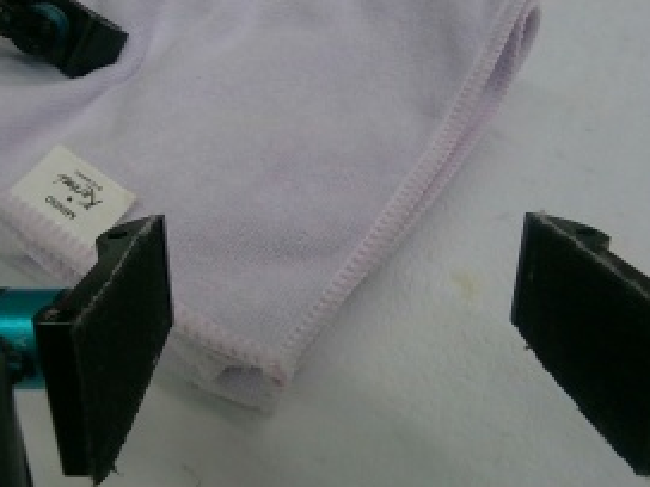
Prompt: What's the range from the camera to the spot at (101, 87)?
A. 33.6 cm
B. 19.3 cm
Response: B. 19.3 cm

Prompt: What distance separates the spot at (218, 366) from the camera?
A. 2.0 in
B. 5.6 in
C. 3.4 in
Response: B. 5.6 in

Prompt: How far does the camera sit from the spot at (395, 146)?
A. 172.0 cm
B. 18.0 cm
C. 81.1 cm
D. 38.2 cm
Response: B. 18.0 cm

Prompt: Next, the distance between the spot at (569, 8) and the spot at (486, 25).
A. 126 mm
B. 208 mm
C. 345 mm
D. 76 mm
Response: A. 126 mm

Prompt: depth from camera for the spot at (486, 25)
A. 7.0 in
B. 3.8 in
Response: A. 7.0 in

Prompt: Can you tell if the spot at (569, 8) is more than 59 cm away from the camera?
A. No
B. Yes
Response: A. No

